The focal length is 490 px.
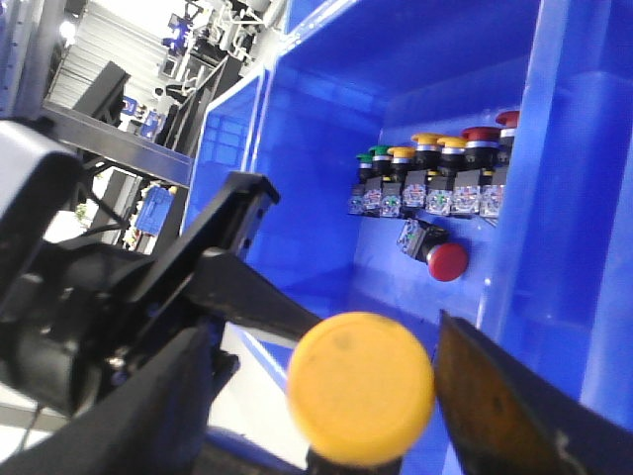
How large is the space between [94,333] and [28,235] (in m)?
0.044

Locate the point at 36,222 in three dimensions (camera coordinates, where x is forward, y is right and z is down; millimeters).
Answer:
(183, -103, -2)

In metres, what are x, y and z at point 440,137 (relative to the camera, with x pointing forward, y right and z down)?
(0.476, 0.124, -0.087)

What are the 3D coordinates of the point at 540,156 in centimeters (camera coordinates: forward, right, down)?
(19.3, 8.9, -2.7)

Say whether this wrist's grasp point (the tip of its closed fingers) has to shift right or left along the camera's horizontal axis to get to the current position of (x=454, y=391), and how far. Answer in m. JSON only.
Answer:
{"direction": "right", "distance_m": 0.027}

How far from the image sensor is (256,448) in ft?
0.604

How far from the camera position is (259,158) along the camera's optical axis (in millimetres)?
579

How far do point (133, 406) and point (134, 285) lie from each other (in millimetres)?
121

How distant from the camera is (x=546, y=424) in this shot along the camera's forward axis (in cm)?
7.1

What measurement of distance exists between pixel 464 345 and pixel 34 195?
15.8cm

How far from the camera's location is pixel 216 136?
100.9 cm

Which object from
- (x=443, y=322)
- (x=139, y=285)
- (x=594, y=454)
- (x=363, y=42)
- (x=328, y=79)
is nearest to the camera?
(x=594, y=454)

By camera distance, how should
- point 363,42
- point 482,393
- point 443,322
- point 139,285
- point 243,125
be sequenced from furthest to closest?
point 243,125 → point 363,42 → point 139,285 → point 443,322 → point 482,393

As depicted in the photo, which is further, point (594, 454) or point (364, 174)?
point (364, 174)

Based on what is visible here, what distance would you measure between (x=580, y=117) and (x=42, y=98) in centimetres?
95.4

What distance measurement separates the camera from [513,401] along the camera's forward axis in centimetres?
7.9

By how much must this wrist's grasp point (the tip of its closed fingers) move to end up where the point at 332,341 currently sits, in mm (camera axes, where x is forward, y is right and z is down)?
(2, 2, -4)

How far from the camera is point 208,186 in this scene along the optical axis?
971mm

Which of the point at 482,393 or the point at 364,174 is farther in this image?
the point at 364,174

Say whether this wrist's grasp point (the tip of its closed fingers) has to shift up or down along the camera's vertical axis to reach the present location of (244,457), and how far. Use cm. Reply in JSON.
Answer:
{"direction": "down", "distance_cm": 5.0}

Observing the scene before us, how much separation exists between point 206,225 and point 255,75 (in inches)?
19.34

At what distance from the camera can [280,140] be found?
1.923ft

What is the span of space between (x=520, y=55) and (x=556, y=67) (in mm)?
258

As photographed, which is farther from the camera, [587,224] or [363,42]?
[363,42]

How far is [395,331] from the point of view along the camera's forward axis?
11.9 cm

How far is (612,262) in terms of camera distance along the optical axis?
0.514 ft

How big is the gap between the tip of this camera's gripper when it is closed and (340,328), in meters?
0.009
